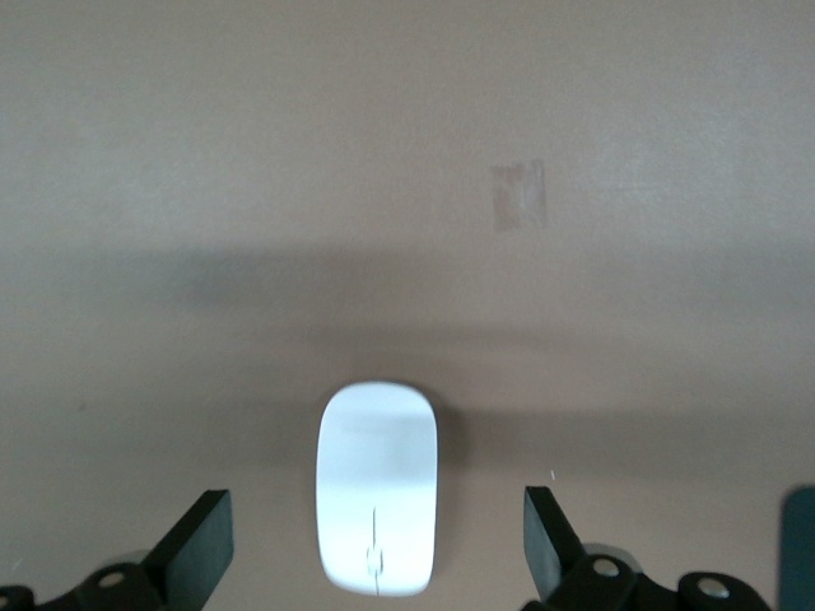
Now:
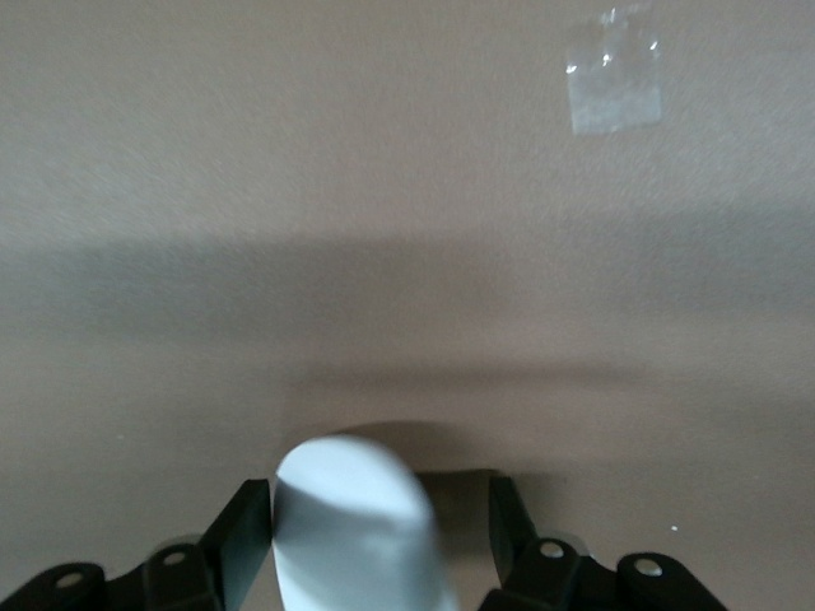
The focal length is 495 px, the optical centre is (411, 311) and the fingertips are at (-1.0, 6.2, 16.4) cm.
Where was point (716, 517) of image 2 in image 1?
[594, 454]
